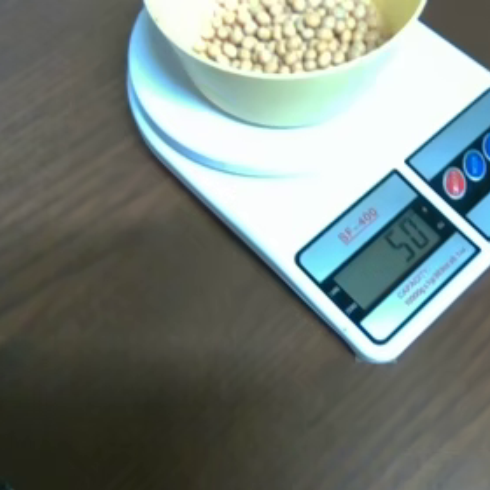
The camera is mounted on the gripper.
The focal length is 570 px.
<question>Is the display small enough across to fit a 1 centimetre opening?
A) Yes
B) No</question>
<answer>B</answer>
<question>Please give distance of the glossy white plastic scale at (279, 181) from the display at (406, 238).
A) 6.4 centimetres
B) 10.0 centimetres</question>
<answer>A</answer>
